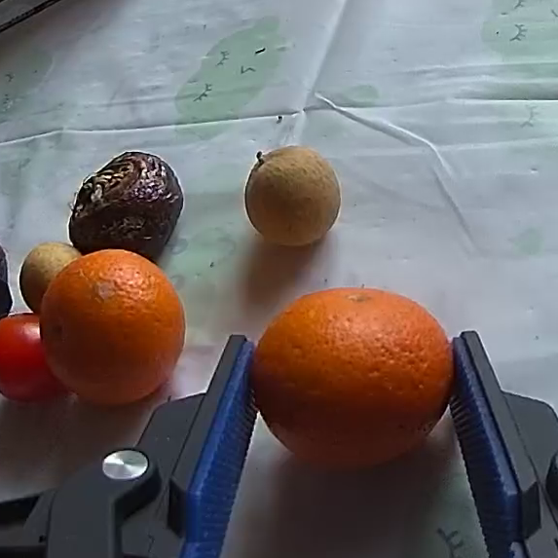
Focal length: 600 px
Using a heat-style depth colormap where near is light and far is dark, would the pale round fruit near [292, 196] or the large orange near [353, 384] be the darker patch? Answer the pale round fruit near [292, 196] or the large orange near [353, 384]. the pale round fruit
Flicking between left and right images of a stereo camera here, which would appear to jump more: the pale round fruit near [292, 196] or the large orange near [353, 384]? the large orange
